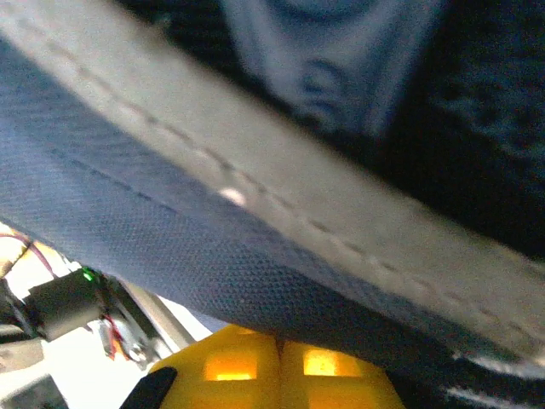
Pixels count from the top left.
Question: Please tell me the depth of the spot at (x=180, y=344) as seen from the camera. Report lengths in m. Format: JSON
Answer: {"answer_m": 0.284}

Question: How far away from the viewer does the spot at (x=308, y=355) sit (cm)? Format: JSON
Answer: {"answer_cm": 6.9}

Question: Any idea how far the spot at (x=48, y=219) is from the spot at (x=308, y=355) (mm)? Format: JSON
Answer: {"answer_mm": 62}

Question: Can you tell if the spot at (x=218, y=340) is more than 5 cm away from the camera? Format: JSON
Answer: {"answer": true}

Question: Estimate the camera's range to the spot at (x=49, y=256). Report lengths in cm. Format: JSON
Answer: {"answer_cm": 43.9}

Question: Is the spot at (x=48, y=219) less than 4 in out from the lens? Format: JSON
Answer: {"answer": true}

